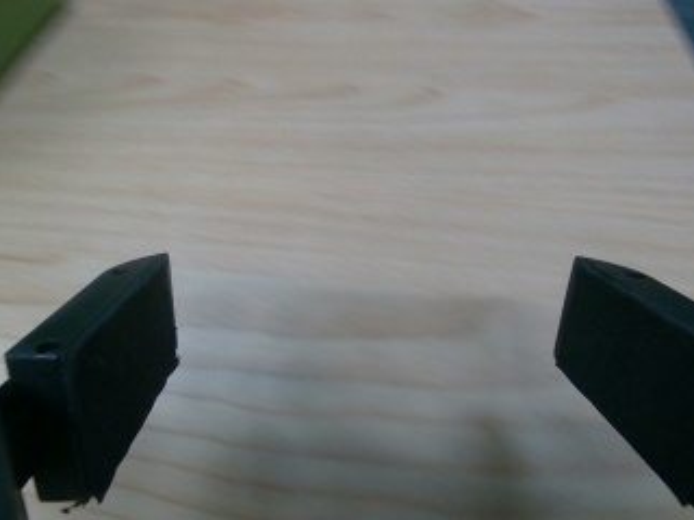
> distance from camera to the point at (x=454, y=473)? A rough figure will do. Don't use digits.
Eleven centimetres
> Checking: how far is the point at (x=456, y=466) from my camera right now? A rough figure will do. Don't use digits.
Eleven centimetres
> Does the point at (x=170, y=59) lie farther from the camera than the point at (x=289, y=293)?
Yes
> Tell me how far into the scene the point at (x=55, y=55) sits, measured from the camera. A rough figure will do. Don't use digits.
Twenty-one centimetres
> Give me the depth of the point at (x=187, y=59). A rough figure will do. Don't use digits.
Twenty centimetres
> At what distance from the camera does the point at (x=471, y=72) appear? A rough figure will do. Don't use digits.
Twenty centimetres
